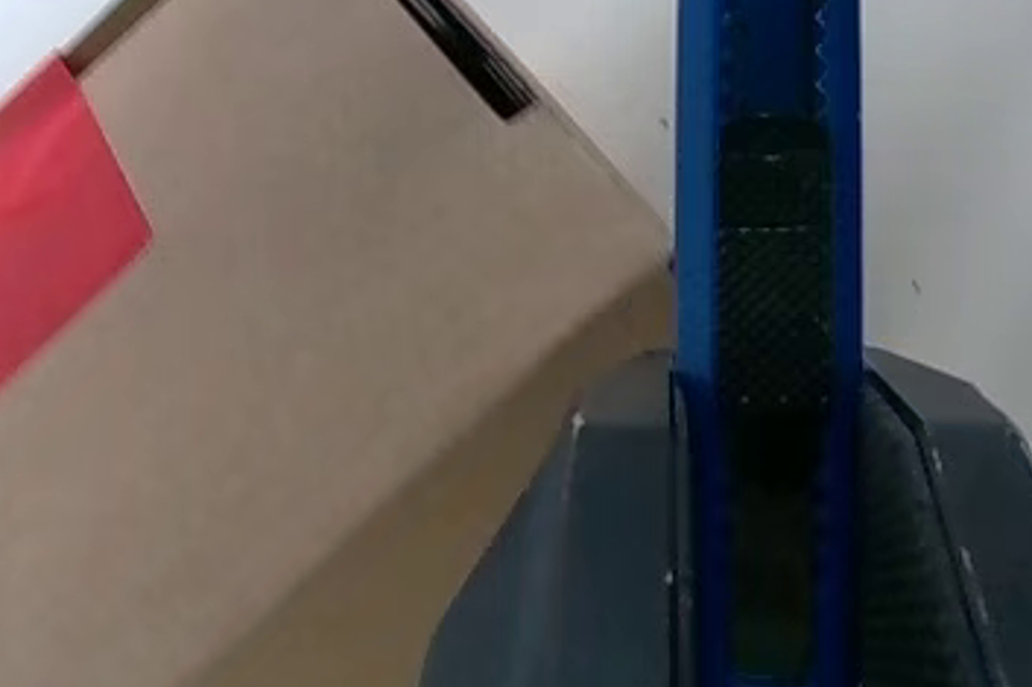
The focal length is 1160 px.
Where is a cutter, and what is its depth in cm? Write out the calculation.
Location: (767, 171)
Edge pixels: (676, 225), (861, 226)
Apparent span = √((861 - 676)² + (226 - 225)²) = 185 px
Real span ≈ 1.5 cm
Depth = focal length · real span / apparent span = 1160 · 1.5 / 185 = 9.4 cm
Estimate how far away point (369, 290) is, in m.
0.120
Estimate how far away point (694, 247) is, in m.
0.091
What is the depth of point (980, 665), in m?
0.061
